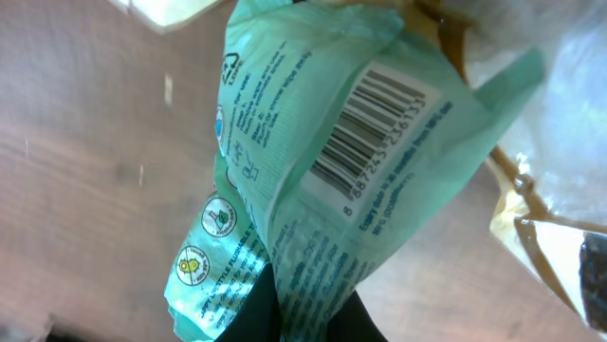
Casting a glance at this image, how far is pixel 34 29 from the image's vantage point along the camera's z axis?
4.99 inches

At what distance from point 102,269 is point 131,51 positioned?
0.156m

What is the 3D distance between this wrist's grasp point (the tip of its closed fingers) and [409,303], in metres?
0.089

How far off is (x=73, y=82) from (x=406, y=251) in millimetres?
167

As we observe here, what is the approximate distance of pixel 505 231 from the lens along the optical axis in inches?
4.86

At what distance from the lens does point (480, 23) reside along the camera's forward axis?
91mm

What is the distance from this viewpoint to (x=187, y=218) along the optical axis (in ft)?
0.532

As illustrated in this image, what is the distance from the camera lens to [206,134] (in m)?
0.133

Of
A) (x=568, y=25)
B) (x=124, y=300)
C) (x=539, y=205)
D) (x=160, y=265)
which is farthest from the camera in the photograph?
(x=124, y=300)

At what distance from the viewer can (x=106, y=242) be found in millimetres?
190

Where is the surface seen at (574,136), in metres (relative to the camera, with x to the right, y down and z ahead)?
(0.088, -0.012, 0.100)

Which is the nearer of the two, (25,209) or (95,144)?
(95,144)

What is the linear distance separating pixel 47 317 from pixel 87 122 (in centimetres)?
22.1

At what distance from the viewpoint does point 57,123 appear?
15.0cm

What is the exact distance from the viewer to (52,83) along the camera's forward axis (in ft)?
0.453

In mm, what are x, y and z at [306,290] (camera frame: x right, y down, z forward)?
(0, 27, 69)

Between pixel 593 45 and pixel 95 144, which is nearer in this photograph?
pixel 593 45

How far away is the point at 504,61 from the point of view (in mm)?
95

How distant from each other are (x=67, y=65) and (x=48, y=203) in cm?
9.8

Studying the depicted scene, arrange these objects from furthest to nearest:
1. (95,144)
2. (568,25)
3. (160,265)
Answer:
(160,265) → (95,144) → (568,25)

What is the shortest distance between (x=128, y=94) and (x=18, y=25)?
0.169 feet

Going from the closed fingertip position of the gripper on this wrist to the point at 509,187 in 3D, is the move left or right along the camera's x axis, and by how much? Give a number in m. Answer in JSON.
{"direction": "right", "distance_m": 0.077}

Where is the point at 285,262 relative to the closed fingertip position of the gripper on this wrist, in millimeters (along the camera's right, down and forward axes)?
(-3, -12, -23)

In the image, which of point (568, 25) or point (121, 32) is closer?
point (568, 25)

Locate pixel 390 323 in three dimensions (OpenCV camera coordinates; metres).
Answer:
(0.047, 0.083, 0.167)

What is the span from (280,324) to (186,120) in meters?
0.094

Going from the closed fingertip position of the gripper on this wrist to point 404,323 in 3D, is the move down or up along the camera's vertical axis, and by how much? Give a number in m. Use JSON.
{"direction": "down", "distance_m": 0.048}
